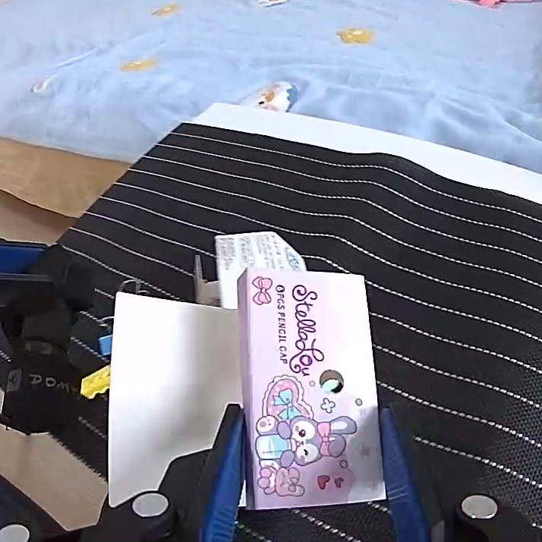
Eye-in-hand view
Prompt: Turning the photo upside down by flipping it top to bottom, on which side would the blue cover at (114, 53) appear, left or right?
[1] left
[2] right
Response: 1

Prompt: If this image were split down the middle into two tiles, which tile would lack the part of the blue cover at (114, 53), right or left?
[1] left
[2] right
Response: 2

